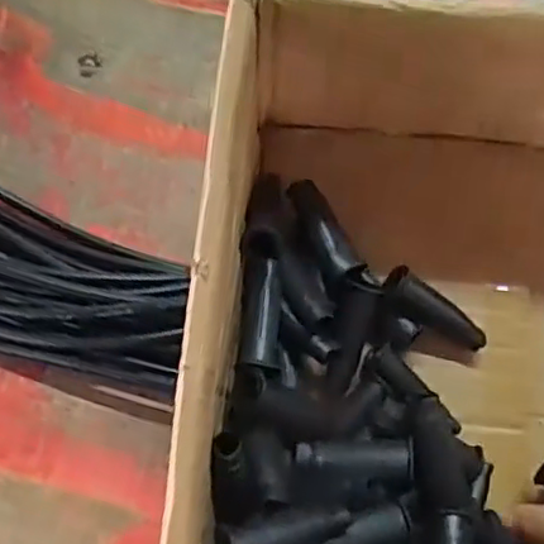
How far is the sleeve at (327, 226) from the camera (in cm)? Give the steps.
Edges: (291, 183), (346, 273)
Actual span ≈ 6.1 cm
Apparent span = sqrt((346 - 291)^2 + (273 - 183)^2) = 105 px
Focal length ≈ 780 px
Depth = focal length * actual span / apparent span = 780 * 6.1 / 105 = 45.3 cm
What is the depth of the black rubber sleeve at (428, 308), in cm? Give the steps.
Edges: (386, 277), (478, 350)
Actual span ≈ 6.5 cm
Apparent span = sqrt((478 - 386)^2 + (350 - 277)^2) = 117 px
Depth = focal length * actual span / apparent span = 780 * 6.5 / 117 = 43.3 cm
